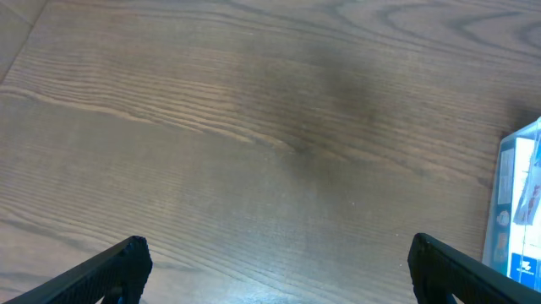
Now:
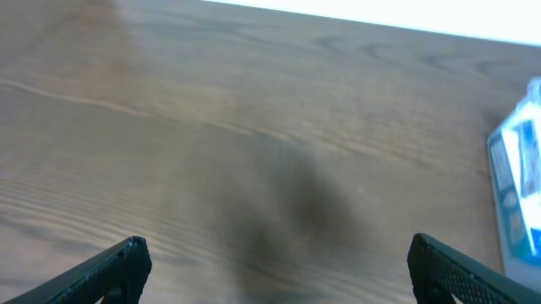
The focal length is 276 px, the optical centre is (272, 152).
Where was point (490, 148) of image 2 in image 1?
[501, 152]
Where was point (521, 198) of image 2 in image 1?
[513, 222]
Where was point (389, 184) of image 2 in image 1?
[383, 195]
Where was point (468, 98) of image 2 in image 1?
[493, 82]
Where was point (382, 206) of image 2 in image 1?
[373, 219]
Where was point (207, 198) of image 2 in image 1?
[211, 212]
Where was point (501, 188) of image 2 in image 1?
[499, 203]
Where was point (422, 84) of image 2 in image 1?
[441, 66]
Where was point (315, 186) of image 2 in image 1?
[311, 198]
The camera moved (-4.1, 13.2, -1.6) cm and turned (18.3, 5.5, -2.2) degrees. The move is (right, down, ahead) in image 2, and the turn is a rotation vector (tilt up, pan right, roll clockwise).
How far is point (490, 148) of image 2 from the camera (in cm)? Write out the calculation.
Same point in image 1: (501, 152)
Lens distortion: small
Corrected for the turn = (501, 152) rotated by (-18.3, -5.5, 2.2) degrees = (469, 248)
Disparity in y = 248 - 148 = 100 px
Pixels from centre = 248 - 152 = 96 px
Depth = (focal length * move down - pixels from centre * move ahead) / disparity = (276 * 13.2 - 96 * (-1.6)) / 100 = (3643.2 - (-153.6)) / 100 = 3796.8 / 100 = 38.0 cm
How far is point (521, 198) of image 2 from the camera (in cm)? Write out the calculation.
Same point in image 1: (513, 222)
Lens distortion: small
Corrected for the turn = (513, 222) rotated by (-18.3, -5.5, 2.2) degrees = (495, 327)
Disparity in y = 327 - 198 = 129 px
Pixels from centre = 327 - 152 = 175 px
Depth = (focal length * move down - pixels from centre * move ahead) / disparity = (276 * 13.2 - 175 * (-1.6)) / 129 = (3643.2 - (-280)) / 129 = 3923.2 / 129 = 30.4 cm
